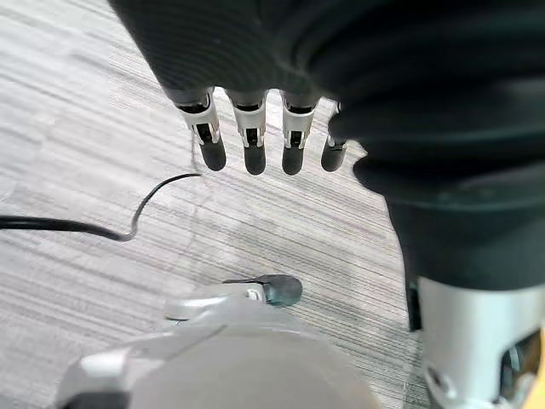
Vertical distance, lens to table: 57.4 centimetres
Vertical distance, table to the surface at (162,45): 51.4 centimetres
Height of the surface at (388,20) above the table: 54.5 centimetres
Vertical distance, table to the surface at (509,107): 54.9 centimetres
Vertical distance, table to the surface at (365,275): 0.0 centimetres
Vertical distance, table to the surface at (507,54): 55.1 centimetres
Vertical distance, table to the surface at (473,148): 54.4 centimetres
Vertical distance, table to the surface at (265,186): 0.0 centimetres
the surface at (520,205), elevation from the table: 54.5 centimetres
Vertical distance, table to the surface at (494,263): 53.9 centimetres
